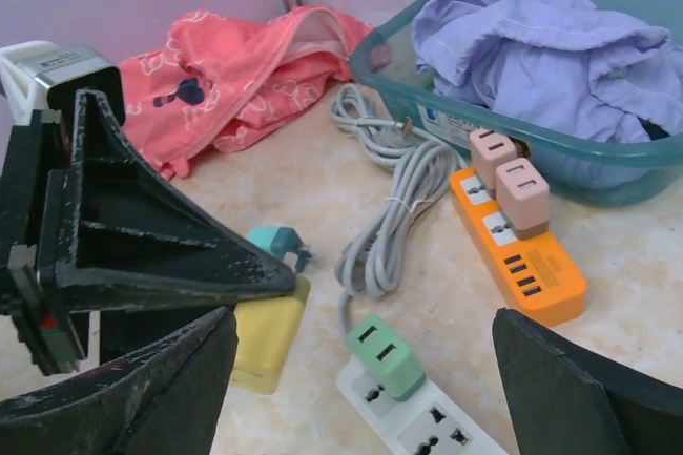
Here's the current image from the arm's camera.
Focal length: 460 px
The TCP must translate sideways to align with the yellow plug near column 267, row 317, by 41 millimetres left.
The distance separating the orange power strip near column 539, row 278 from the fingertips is 207 millimetres.
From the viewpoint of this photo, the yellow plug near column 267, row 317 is 183 millimetres away.
